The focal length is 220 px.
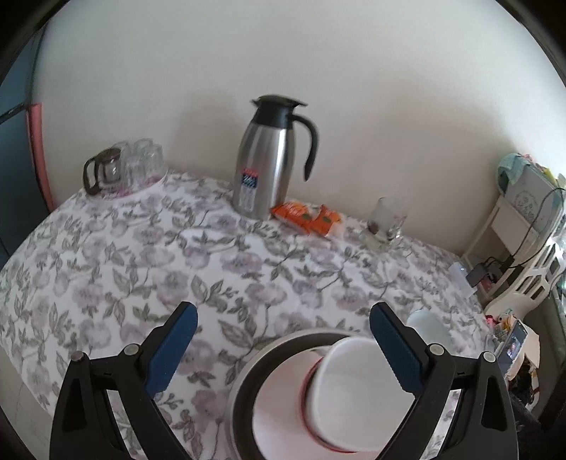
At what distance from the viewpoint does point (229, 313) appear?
1.023 ft

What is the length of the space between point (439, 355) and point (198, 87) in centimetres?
68.8

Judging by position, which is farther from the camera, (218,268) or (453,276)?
(453,276)

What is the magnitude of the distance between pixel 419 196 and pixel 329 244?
34.7 cm

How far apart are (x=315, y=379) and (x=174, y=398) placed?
0.190 meters

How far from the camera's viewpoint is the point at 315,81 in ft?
1.383

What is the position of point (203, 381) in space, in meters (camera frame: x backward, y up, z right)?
(-0.226, -0.178, -0.101)

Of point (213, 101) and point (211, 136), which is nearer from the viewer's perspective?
point (213, 101)

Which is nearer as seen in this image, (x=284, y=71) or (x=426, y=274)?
(x=284, y=71)

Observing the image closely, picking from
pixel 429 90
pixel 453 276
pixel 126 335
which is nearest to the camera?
pixel 126 335

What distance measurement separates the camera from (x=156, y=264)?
0.340 meters

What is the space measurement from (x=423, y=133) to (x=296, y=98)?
0.355 metres

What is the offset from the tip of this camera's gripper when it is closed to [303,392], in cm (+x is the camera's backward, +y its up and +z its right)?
(-2.7, -9.5, 1.9)

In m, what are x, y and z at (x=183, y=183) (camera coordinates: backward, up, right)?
(-0.556, 0.171, -0.279)

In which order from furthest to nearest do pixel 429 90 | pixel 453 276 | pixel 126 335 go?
pixel 453 276, pixel 429 90, pixel 126 335

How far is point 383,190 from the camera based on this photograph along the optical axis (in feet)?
1.847

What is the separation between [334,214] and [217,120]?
1.340ft

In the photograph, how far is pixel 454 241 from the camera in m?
0.600

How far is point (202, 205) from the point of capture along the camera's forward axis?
49.5 centimetres

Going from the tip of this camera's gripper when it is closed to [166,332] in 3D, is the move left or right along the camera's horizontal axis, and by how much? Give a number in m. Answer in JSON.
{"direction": "left", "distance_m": 0.048}

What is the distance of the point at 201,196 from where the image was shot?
52.4cm

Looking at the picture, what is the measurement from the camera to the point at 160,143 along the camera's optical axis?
1.859ft

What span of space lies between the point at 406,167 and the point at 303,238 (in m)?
0.364

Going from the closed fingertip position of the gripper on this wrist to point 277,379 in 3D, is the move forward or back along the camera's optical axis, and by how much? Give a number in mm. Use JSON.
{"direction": "forward", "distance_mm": 70}

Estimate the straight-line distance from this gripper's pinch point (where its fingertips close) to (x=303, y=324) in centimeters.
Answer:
21.6

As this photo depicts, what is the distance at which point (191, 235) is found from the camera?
1.358 ft

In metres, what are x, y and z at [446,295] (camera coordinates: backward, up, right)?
(-0.430, -0.134, 0.422)
